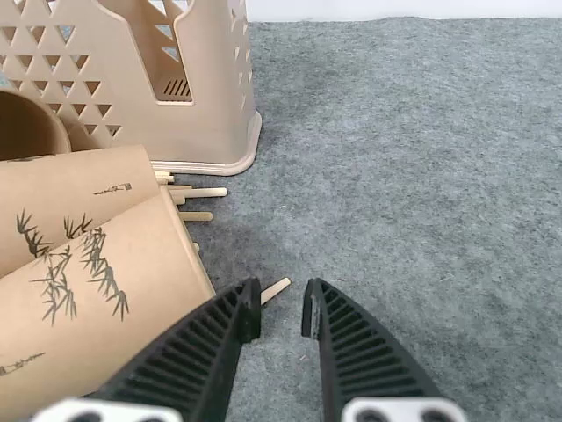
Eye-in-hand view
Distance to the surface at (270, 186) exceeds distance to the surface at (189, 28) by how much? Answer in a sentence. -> The surface at (270, 186) sits deeper in the scene than the surface at (189, 28), by 70 mm.
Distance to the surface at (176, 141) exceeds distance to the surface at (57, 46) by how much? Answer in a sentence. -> The surface at (176, 141) sits deeper in the scene than the surface at (57, 46), by 48 mm.
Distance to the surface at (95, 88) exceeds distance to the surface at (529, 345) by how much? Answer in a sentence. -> The surface at (95, 88) sits deeper in the scene than the surface at (529, 345), by 46 mm.
